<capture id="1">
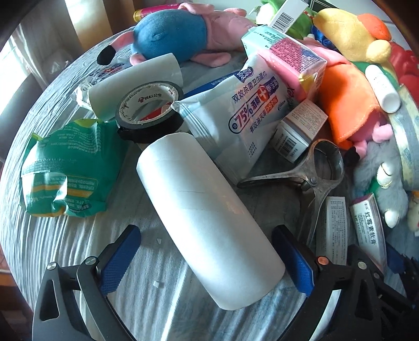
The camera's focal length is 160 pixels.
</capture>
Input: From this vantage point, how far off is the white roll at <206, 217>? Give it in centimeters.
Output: 7.2
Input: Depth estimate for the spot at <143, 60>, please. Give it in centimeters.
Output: 15.0
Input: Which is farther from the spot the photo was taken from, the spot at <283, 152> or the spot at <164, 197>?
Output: spot at <283, 152>
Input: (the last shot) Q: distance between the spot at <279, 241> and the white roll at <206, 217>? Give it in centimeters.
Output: 5.9
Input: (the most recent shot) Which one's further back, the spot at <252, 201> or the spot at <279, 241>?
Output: spot at <252, 201>
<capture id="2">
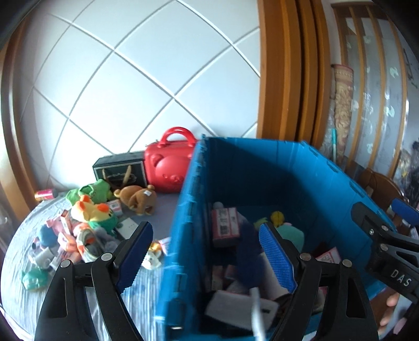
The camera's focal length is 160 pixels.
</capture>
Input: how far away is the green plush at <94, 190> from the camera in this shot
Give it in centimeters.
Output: 56.8
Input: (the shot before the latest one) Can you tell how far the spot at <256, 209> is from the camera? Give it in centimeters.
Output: 11.5
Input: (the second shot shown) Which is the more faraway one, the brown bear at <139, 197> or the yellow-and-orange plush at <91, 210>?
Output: brown bear
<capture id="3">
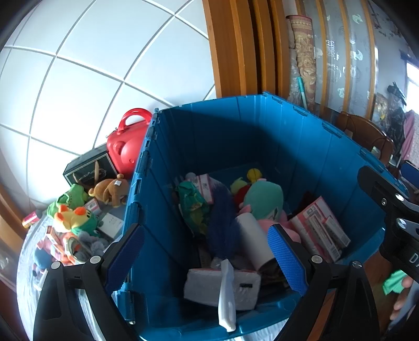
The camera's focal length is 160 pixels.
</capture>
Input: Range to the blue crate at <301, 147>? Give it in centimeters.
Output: 36.9
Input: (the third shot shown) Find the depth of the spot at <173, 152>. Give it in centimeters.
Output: 48.5
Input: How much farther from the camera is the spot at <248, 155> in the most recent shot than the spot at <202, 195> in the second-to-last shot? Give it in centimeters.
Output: 33.8
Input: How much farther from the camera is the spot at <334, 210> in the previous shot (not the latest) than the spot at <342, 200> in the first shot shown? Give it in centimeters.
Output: 22.8
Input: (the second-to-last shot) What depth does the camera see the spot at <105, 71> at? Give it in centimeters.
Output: 53.3
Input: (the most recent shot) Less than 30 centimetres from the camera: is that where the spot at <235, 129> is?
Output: No
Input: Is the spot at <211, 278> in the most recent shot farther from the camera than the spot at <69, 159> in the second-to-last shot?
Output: No
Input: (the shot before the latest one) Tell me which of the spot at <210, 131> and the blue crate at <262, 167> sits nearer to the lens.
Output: blue crate at <262, 167>
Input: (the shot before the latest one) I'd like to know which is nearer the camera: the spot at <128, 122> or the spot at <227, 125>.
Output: spot at <128, 122>
